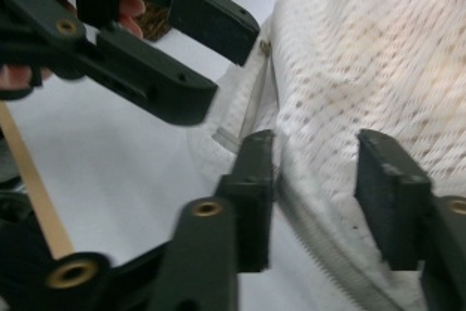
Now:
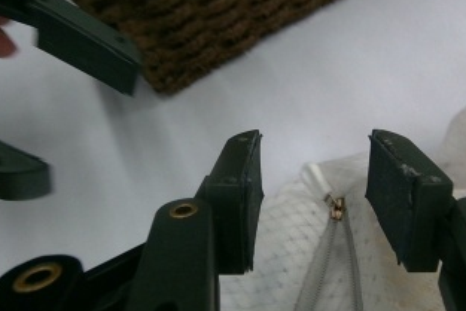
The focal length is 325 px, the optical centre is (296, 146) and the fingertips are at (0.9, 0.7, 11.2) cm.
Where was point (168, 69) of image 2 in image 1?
[150, 17]
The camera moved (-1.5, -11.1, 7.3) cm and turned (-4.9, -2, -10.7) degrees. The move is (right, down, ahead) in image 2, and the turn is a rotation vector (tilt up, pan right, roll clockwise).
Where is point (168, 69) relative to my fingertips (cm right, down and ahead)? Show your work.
In image 1: (150, 17)
Lens distortion: small
Corrected for the turn = (150, 17) rotated by (4.9, 2, 10.7) degrees = (187, -39)
Shift in y = -39 − 69 = -108 px
Pixels from centre = -39 − 146 = -185 px
Depth = (focal length × move down − pixels from centre × move ahead) / shift = (325 × (-11.1) − (-185) × 7.3) / (-108) = (-3607.5 − (-1350.5)) / (-108) = -2257 / (-108) = 20.9 cm
Right of the camera = (x − centre x) × depth / focal length = (168 − 296) × 20.9 / 325 = -8.2 cm
Down from the camera = (y − centre y) × depth / focal length = (69 − 146) × 20.9 / 325 = -5.0 cm
Offset = (right, down, depth) − fingertips = (-8.2, -5.0, 20.9) − (0.9, 0.7, 11.2) = (-9.1, -5.7, 9.7) cm
Between the fingers? no
